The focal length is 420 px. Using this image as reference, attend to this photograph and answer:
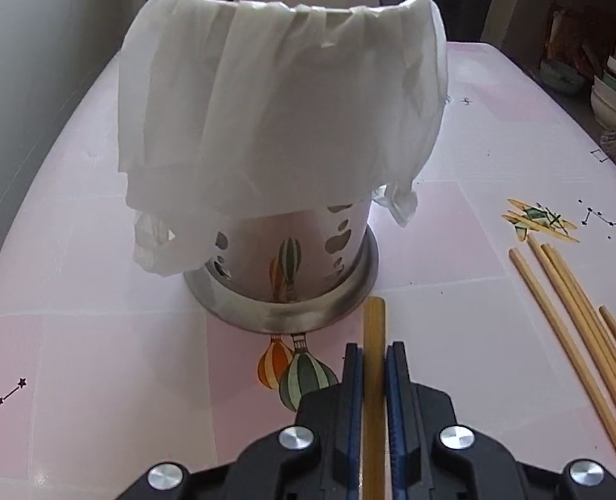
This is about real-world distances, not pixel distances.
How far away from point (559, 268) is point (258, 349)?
0.706 ft

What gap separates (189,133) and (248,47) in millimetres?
32

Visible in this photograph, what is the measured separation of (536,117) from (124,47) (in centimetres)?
45.4

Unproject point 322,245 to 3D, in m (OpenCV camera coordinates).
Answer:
(0.006, -0.002, 0.190)

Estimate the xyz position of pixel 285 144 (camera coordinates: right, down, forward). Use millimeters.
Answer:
(-7, -30, 119)

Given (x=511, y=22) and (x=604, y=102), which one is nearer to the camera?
(x=604, y=102)

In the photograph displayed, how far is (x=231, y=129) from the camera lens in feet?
0.37

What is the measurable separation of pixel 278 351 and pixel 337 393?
0.12 m

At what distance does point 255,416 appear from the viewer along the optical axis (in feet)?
0.62

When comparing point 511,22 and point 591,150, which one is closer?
point 591,150

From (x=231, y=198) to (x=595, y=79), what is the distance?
2.971 feet

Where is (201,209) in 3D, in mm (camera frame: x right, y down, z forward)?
(-34, -13, 128)

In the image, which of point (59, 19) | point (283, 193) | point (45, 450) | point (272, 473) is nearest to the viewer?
point (272, 473)

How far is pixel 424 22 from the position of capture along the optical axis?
0.411ft

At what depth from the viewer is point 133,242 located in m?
0.26

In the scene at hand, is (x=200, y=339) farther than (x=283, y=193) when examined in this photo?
Yes

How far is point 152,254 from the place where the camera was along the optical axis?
0.16m

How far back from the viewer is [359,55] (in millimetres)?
113

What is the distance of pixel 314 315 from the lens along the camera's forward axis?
0.730 ft

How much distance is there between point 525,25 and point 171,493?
111.2 cm

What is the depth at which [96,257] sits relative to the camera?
246mm

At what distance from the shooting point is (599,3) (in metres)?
0.74

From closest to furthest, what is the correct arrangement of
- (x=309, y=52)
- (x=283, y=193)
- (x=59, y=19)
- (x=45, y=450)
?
(x=309, y=52)
(x=283, y=193)
(x=45, y=450)
(x=59, y=19)
